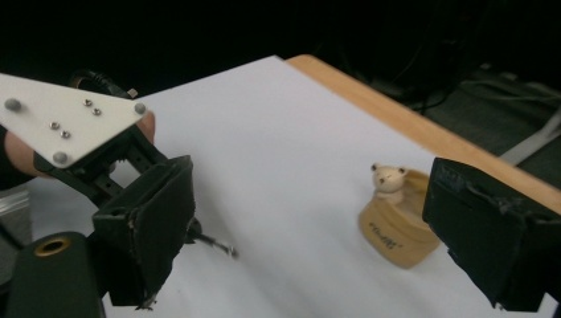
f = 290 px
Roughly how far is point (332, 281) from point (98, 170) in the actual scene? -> 9.3 in
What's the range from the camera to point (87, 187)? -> 8.2 in
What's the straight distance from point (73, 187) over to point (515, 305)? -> 9.8 in
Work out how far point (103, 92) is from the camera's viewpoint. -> 8.8 in
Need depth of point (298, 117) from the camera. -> 19.6 in
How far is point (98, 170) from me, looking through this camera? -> 8.5 in
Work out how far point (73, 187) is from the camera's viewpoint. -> 8.2 in
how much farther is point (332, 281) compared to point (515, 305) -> 9.0 in
